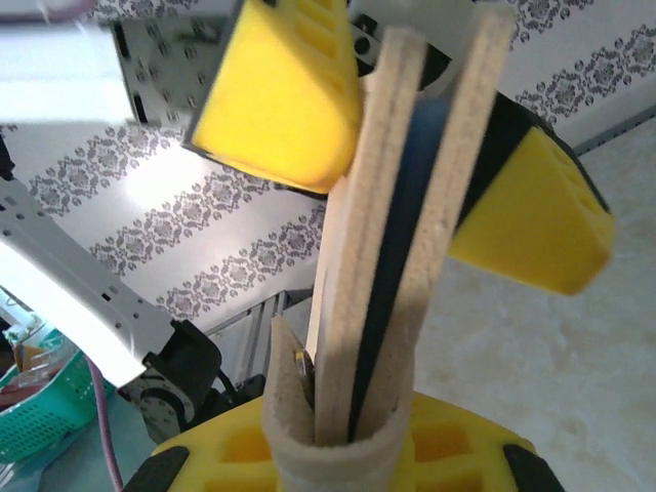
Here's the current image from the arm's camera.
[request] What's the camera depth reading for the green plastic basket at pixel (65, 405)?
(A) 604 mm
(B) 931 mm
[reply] A
